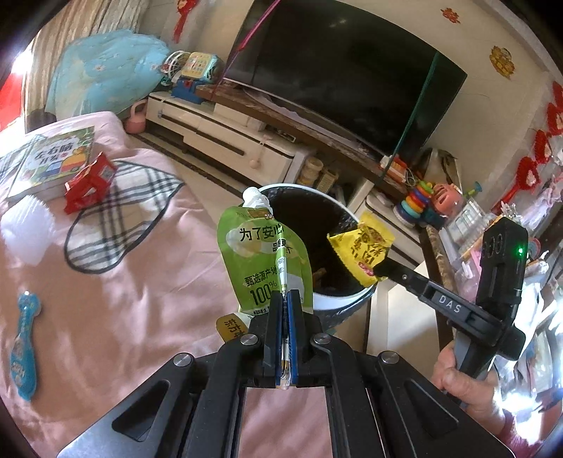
- estimated depth of the surface at [451, 174]: 91.7 centimeters
- the surface at [252, 217] to the surface at [206, 140] dist: 115.3 centimeters
- the surface at [206, 140] camera range: 106.3 centimeters
